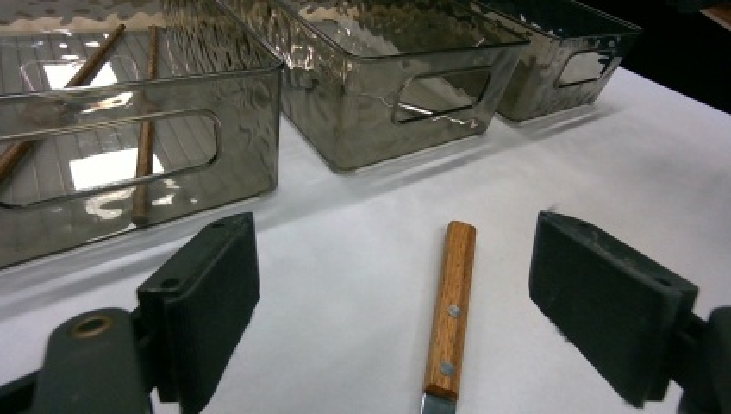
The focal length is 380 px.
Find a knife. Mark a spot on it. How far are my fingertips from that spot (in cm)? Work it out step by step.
Where the fingertips would meet: at (397, 232), depth: about 11.4 cm
Knife: at (452, 297), depth: about 17.4 cm
Ahead = object depth - fingertip depth = 17.4 - 11.4 = 6.0 cm
Right of the fingertips: about 3.1 cm
Down from the fingertips: about 3.4 cm
Total distance = sqrt(ahead^2 + right^2 + down^2) = sqrt(6.0^2 + 3.1^2 + 3.4^2) = 7.6 cm
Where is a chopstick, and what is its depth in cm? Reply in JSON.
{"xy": [14, 154], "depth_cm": 19.8}
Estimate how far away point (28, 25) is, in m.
0.31
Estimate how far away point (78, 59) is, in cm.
29.4
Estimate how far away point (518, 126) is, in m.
0.33
